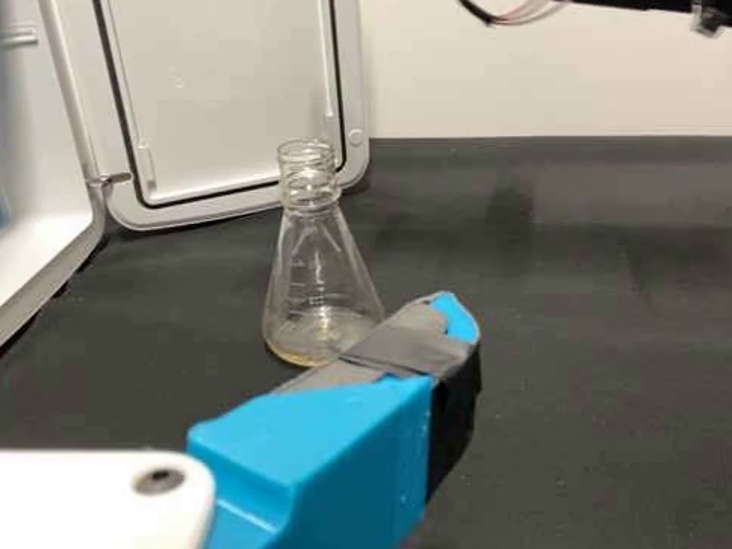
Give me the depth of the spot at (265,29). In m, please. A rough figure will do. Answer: 0.61 m.
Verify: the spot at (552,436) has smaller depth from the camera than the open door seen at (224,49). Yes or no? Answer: Yes.
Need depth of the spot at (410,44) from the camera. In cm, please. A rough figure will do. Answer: 83 cm.
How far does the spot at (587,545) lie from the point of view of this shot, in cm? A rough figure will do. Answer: 29 cm.
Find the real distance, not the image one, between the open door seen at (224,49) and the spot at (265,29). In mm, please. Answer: 42 mm.
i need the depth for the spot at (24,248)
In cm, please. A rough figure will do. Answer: 55 cm.
